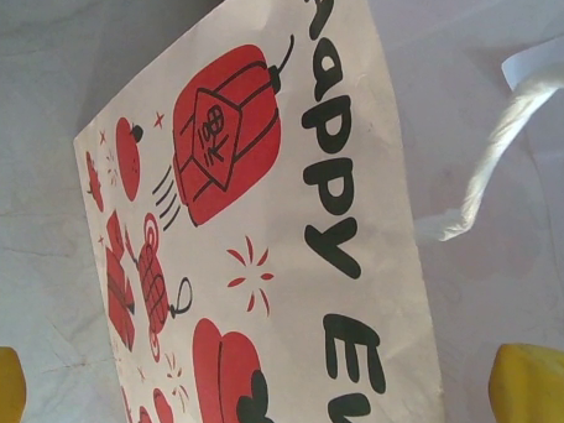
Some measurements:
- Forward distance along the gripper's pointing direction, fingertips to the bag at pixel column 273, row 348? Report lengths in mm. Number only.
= 26
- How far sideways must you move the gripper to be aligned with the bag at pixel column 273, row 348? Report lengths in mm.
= right: 5
